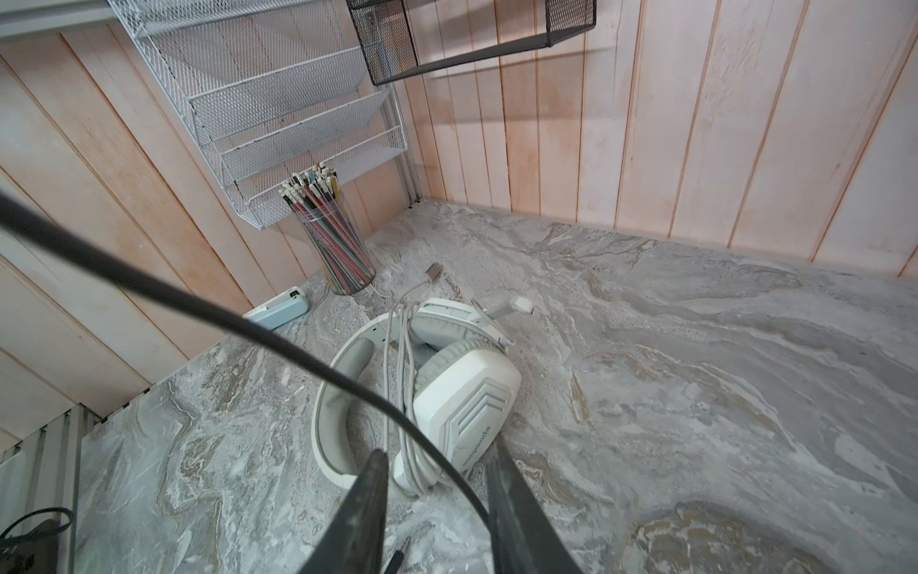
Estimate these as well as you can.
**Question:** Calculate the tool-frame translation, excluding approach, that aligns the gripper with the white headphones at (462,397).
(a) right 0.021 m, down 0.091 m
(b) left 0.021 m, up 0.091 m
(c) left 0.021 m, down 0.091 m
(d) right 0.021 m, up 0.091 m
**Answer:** a

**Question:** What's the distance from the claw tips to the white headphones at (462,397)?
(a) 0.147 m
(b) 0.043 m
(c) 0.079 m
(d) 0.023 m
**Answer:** a

